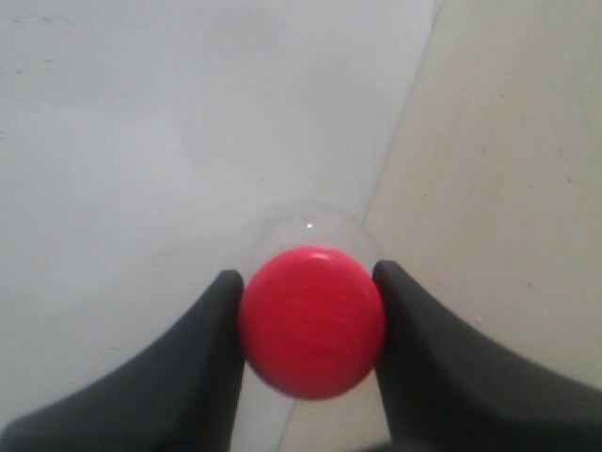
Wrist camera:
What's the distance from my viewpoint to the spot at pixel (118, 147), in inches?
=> About 11.0 in.
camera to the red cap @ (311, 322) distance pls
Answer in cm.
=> About 10.7 cm.
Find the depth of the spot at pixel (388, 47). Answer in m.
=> About 0.387 m.
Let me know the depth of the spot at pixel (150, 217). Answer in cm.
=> About 30.5 cm.
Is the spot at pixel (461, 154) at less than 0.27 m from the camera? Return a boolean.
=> False
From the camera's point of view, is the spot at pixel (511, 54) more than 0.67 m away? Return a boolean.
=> False
